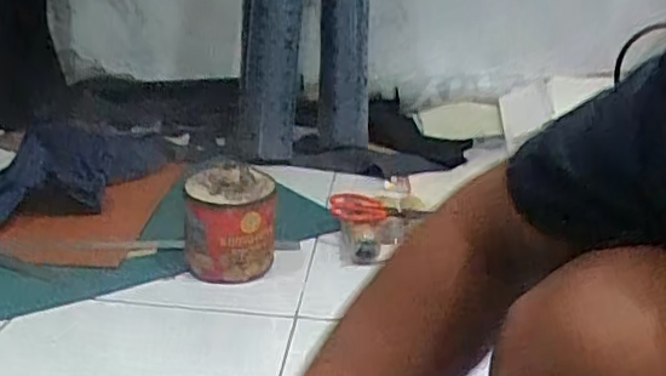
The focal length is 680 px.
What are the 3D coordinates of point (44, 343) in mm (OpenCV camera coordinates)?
(-388, 209, 909)

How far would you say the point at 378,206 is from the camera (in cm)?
131.6

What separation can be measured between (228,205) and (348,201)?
1.056 ft

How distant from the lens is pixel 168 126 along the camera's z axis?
6.132 ft

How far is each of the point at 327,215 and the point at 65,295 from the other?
1.652ft

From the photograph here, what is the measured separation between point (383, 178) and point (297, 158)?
216 millimetres

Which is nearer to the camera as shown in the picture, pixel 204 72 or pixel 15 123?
pixel 15 123

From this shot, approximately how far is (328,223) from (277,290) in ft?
0.897

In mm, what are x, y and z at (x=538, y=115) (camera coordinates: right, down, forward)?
(653, -229, 2155)

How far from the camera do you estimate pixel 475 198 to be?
1.332 ft

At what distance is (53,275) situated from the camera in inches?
41.83

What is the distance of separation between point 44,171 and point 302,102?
90.3cm

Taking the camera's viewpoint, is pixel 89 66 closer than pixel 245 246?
No

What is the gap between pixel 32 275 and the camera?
1.059m

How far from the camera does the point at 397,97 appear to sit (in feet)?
7.990

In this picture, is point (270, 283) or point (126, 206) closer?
point (270, 283)

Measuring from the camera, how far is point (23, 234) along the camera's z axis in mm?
1193

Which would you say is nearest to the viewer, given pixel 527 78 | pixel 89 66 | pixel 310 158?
pixel 310 158

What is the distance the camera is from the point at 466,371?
39.8cm

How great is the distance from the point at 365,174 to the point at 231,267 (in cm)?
67.7

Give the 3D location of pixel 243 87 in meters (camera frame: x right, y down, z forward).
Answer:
(-0.215, -0.242, 1.637)

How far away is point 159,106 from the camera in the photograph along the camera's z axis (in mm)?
1810

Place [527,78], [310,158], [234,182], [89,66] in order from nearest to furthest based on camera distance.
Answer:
1. [234,182]
2. [310,158]
3. [89,66]
4. [527,78]
